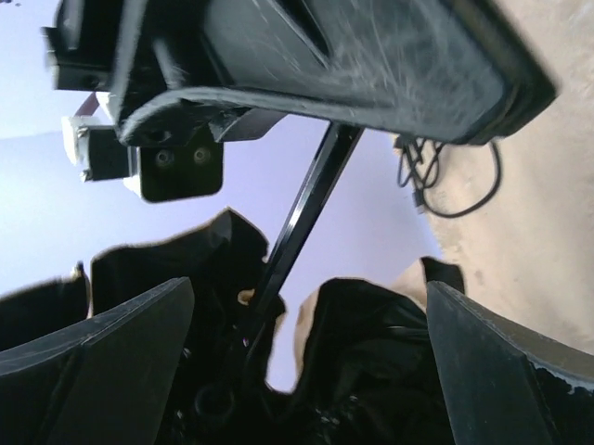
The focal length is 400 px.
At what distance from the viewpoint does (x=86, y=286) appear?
0.22 meters

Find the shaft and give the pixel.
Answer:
[302,222]

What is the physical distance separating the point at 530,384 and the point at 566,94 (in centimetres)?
40.0

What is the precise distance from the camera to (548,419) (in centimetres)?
6.6

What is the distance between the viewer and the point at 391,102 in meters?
0.07

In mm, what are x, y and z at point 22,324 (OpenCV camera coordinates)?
(-130, 48, 200)

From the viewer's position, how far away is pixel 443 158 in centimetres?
59.8

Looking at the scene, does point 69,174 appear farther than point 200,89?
Yes

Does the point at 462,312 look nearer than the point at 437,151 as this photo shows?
Yes

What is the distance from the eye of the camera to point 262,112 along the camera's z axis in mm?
143

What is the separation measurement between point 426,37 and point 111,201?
0.71 m

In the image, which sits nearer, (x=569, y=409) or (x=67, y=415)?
(x=569, y=409)

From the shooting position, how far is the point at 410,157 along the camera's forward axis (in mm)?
693

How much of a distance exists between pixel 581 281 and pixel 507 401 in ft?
1.30

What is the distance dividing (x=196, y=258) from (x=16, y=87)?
2.014ft

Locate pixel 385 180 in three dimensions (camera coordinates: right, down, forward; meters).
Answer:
(0.168, -0.079, 0.744)

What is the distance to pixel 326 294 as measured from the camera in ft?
0.91

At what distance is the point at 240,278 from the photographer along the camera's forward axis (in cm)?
26.4
